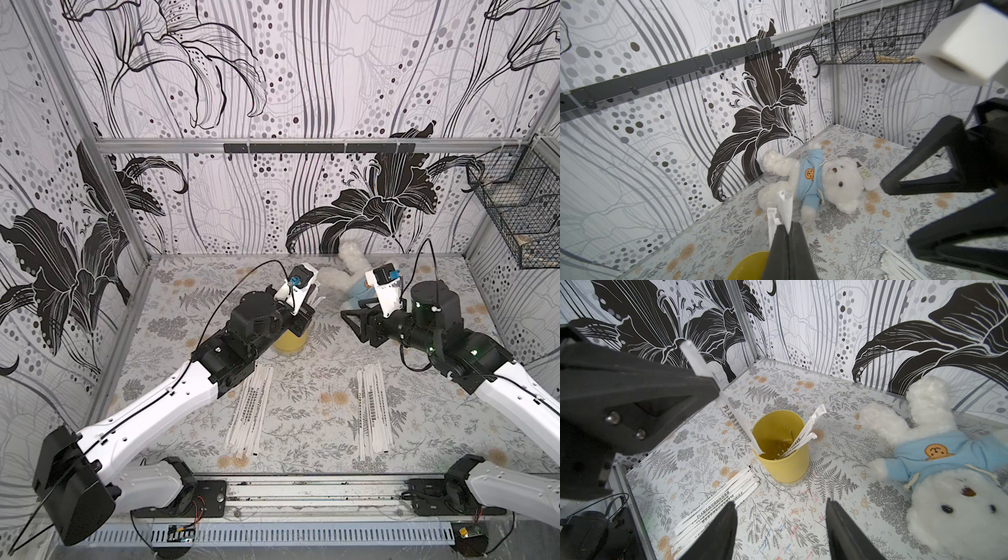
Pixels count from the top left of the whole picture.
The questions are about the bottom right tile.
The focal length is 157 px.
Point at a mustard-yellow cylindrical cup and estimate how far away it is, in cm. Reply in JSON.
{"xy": [785, 466], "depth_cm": 29.5}
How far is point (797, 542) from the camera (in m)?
0.328
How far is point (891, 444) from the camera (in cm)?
38.0
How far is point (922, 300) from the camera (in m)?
0.352
